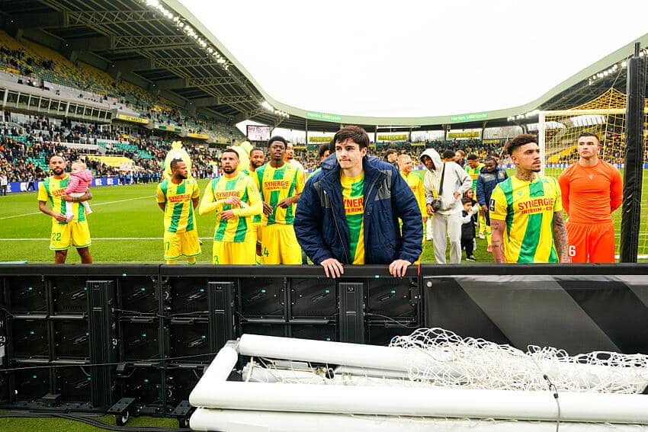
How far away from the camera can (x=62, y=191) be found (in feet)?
21.5

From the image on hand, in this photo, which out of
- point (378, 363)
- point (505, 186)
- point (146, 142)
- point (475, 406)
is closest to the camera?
point (475, 406)

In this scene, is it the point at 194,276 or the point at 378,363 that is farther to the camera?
the point at 194,276

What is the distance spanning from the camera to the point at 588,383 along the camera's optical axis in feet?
6.27

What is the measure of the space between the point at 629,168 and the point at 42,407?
4760 millimetres

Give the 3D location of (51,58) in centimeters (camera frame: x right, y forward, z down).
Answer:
(-2230, 3419, -1291)

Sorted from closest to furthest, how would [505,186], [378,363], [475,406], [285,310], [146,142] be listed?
[475,406]
[378,363]
[285,310]
[505,186]
[146,142]

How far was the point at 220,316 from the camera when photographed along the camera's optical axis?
100 inches

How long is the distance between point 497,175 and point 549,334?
209 inches

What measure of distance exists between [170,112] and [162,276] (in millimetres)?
49887

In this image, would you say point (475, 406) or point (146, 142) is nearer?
point (475, 406)

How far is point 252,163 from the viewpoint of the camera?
6633mm

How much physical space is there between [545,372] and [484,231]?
27.8 ft

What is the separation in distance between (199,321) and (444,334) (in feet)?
4.94

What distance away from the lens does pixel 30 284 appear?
2742mm

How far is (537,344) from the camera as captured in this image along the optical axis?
2.35m

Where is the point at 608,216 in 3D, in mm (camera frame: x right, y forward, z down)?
(2958, 4340, 8)

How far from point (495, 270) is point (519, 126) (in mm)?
67019

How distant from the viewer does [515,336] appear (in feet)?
7.75

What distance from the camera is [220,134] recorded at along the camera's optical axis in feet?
192

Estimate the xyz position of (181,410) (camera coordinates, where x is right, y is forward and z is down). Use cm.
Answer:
(-87, 254, 118)

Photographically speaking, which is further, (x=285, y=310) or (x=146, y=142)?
(x=146, y=142)

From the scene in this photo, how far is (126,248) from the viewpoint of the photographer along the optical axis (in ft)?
29.6
